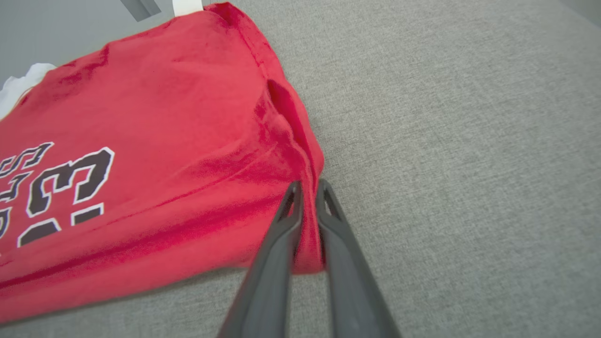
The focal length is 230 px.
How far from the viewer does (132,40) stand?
0.212 meters

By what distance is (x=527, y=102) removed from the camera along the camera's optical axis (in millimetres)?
136

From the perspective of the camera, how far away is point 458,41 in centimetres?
16.8

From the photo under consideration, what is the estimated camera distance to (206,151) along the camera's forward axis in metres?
0.152

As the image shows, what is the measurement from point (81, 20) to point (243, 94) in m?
0.736

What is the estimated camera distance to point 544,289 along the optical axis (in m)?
0.096

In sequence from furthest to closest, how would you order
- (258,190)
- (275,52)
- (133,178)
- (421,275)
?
(275,52)
(133,178)
(258,190)
(421,275)

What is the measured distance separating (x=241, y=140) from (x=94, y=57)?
20.9cm

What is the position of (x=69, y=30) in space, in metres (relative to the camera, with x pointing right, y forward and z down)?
(-0.611, 0.572, -0.363)

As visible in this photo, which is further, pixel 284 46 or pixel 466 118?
pixel 284 46

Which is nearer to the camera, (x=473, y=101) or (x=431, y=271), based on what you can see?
(x=431, y=271)

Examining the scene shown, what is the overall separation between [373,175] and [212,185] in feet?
0.307

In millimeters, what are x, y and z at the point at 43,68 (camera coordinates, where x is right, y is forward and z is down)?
(-270, 227, -105)

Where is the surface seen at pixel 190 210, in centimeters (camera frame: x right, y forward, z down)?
(-6.2, 13.0, 2.4)

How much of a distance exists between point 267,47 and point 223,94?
0.057m

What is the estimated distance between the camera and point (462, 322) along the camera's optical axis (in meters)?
0.099

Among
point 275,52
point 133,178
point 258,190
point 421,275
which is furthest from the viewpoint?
point 275,52

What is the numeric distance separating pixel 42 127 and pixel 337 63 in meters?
0.271

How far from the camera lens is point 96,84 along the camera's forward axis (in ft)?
0.693

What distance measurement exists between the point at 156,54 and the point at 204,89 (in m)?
0.068

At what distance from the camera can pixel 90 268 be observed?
13.1cm

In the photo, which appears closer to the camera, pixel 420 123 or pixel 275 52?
pixel 420 123

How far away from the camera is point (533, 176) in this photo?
11.7 cm
